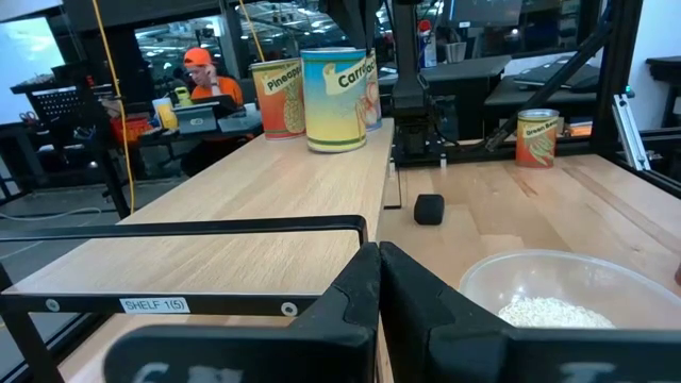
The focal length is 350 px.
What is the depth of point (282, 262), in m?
0.173
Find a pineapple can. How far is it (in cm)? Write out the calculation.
Location: (537, 120)
Edge pixels: (535, 167), (538, 110)
Size in the image = sqrt((538 - 535)**2 + (167 - 110)**2) = 57 px
Actual size ~ 10.6 cm
Distance = focal length * actual size / size in the image = 350 * 10.6 / 57 = 65.1 cm
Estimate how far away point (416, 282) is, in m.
0.076
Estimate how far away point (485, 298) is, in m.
0.305
